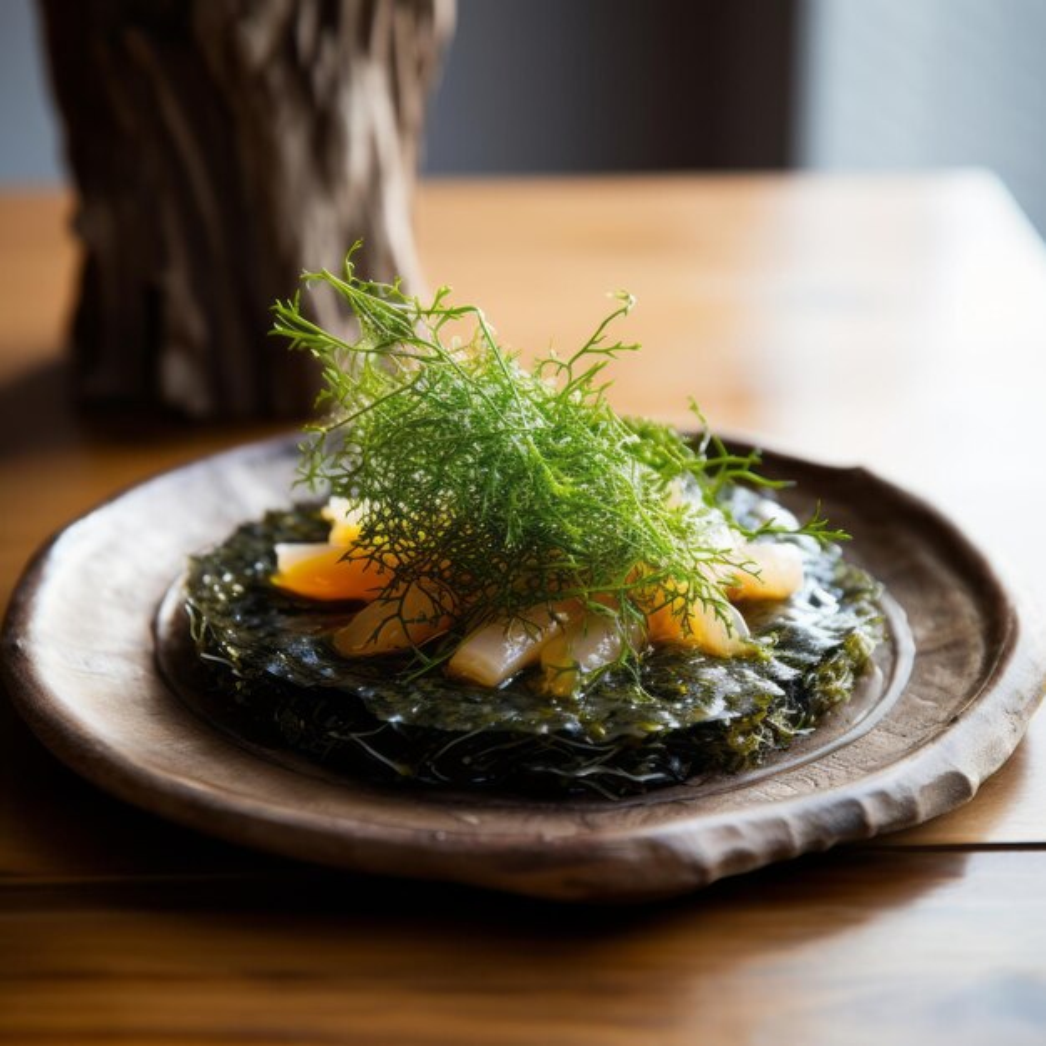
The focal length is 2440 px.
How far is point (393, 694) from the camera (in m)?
0.488
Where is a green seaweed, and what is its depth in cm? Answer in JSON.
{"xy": [517, 714], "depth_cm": 48.0}
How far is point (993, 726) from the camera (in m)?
0.488
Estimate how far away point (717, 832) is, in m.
0.446
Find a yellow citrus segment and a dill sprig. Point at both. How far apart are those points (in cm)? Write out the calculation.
Yellow citrus segment: at (326, 573), depth ≈ 53.7 cm
Dill sprig: at (510, 465), depth ≈ 51.4 cm
Gap in the image plane ≈ 4.7 cm
Depth gap = 53.7 − 51.4 = 2.3 cm
Distance = √(gap in the image plane² + depth gap²) = √(4.7² + 2.3²) = 5.2 cm
